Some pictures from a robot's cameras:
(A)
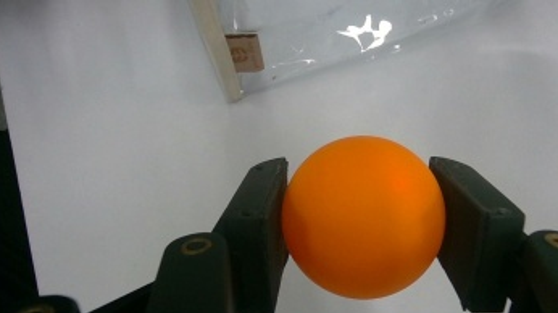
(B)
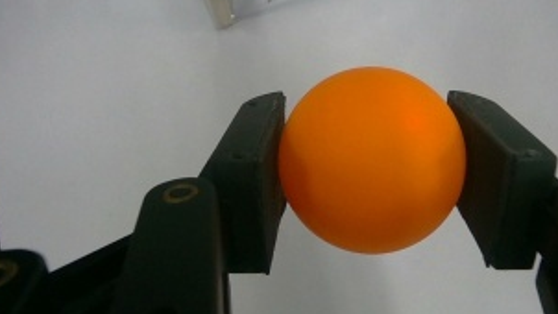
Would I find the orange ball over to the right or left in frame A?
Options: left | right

right

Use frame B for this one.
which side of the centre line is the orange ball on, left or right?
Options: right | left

right

